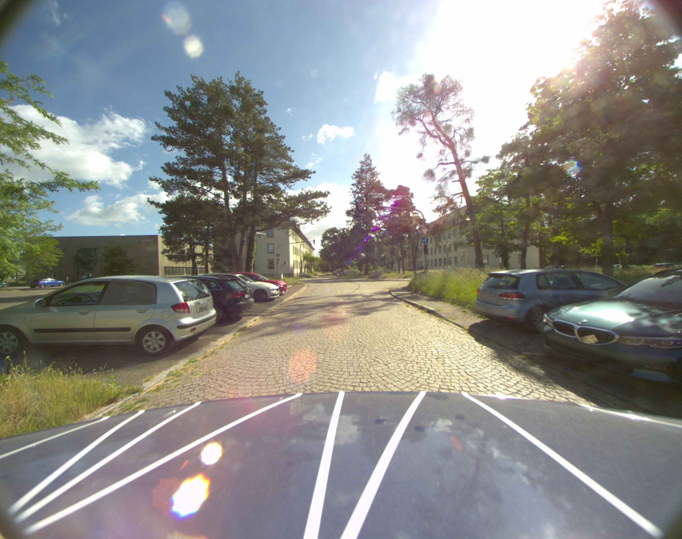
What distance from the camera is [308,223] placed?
24235 mm

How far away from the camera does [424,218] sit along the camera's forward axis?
40.5 metres

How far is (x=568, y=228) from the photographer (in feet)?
63.3

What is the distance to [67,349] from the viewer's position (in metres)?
4.29

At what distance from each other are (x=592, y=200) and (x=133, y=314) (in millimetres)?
13625

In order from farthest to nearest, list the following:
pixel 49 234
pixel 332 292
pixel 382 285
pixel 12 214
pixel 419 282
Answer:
pixel 382 285, pixel 332 292, pixel 419 282, pixel 49 234, pixel 12 214

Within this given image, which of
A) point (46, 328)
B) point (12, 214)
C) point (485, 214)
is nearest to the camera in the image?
point (46, 328)

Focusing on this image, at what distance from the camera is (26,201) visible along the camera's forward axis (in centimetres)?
578

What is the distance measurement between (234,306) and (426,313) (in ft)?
21.2

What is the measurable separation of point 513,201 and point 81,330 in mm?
32662

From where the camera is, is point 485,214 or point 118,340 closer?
point 118,340

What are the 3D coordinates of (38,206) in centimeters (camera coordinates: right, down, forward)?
(-789, -171, 621)

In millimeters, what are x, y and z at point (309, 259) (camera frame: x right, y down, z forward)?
(-10307, -3957, 74395)

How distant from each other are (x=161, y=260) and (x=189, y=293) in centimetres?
5977

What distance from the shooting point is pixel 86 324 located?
14.0 feet

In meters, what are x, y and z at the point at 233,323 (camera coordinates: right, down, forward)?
(-3.56, 1.68, 7.85)

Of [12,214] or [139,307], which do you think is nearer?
[139,307]

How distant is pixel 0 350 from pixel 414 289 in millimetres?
14989

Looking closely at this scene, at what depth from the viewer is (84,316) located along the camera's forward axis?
170 inches

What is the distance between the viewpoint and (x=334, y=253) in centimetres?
6242

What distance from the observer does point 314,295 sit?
16.2 meters

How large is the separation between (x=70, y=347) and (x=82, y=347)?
0.21m
